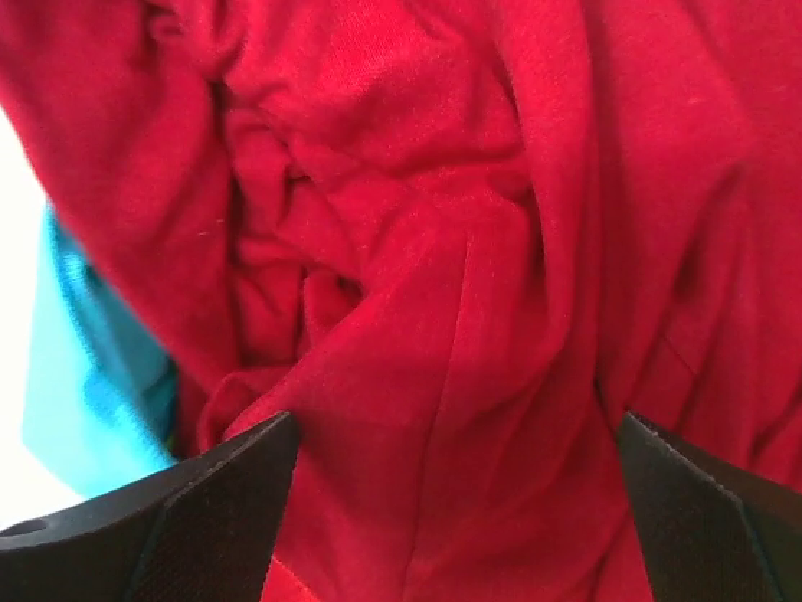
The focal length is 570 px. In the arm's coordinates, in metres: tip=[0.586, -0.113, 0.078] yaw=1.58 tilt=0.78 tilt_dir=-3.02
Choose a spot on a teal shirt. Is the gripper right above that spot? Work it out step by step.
Teal shirt: pixel (87, 389)
Where the gripper would land: (455, 424)
Gap right in the picture ≈ -0.084 m
Gap up in the picture ≈ 0.013 m
Picture right, in the arm's axes = (cos(yaw), sin(yaw)) = (cos(1.58), sin(1.58)) = (-0.009, 1.000)
Picture up, in the arm's axes = (-sin(yaw), cos(yaw)) = (-1.000, -0.009)
Move = gap right * picture right + gap up * picture up = -0.084 * (-0.009, 1.000) + 0.013 * (-1.000, -0.009) = (-0.012, -0.084) m
Goal = tip + move = (0.586, -0.113) + (-0.012, -0.084) = (0.574, -0.197) m
Length of the move = sqrt((-0.012)^2 + (-0.084)^2) = 0.085 m
Lined up (within 0.02 m)? 0.085 >= 0.02, so no
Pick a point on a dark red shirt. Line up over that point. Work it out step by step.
Dark red shirt: pixel (461, 331)
Where the gripper would land: (455, 424)
Gap right in the picture ≈ 0.003 m
Gap up in the picture ≈ 0.026 m
Picture right, in the arm's axes = (cos(yaw), sin(yaw)) = (cos(1.58), sin(1.58)) = (-0.009, 1.000)
Picture up, in the arm's axes = (-sin(yaw), cos(yaw)) = (-1.000, -0.009)
Move = gap right * picture right + gap up * picture up = 0.003 * (-0.009, 1.000) + 0.026 * (-1.000, -0.009) = (-0.026, 0.003) m
Goal = tip + move = (0.586, -0.113) + (-0.026, 0.003) = (0.560, -0.110) m
Length of the move = sqrt((-0.026)^2 + 0.003^2) = 0.026 m
Lined up already (within 0.02 m)? 0.026 >= 0.02, so no
